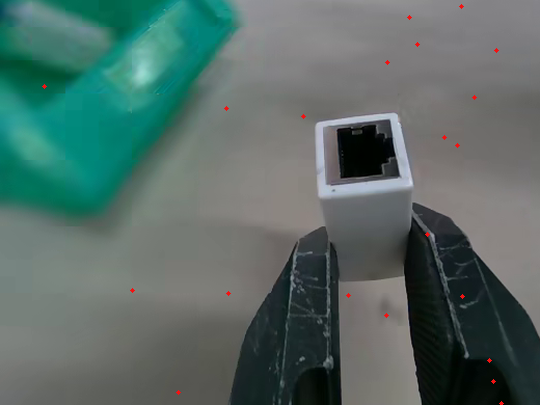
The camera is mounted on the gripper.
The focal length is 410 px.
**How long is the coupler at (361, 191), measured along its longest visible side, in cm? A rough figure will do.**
4

